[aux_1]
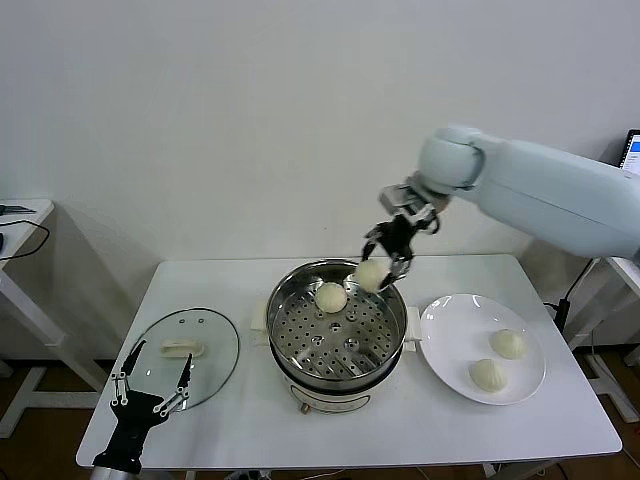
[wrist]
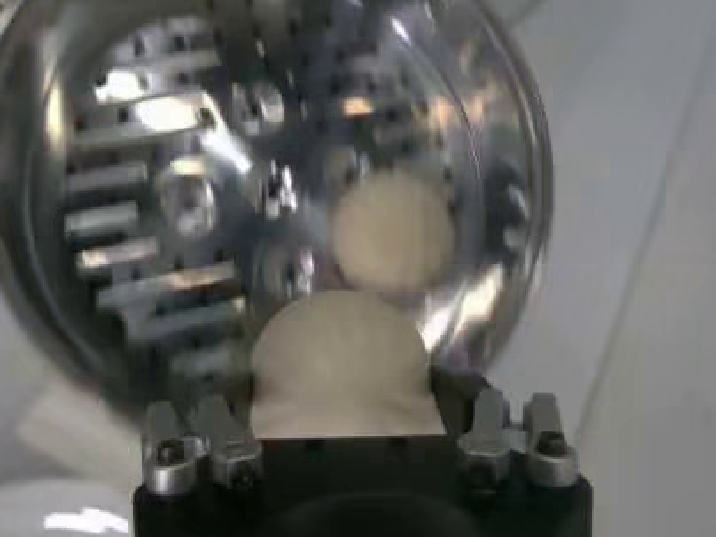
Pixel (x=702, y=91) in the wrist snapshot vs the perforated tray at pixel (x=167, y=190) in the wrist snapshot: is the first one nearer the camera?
No
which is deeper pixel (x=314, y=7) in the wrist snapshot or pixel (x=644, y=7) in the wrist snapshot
I think pixel (x=644, y=7) in the wrist snapshot.
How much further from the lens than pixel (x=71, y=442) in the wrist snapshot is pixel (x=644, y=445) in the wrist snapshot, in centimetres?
Pixel (x=644, y=445) in the wrist snapshot is farther by 29.7 cm.
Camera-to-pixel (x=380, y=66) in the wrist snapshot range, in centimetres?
The depth is 36.0 cm.
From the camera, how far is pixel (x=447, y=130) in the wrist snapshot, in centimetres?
Maybe 35.1 cm.
